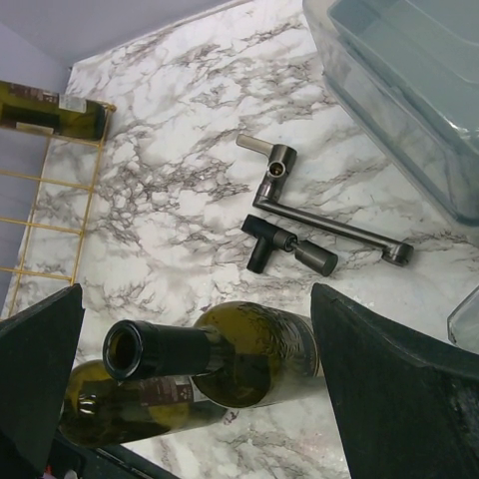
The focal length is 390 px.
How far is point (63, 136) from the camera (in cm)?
72.7
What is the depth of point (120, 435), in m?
0.336
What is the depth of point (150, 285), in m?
0.590
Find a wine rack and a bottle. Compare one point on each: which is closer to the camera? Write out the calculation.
Wine rack: pixel (18, 271), depth ≈ 79.6 cm
Bottle: pixel (248, 354), depth ≈ 24.5 cm
Compare the depths: 24.5 < 79.6
Answer: bottle
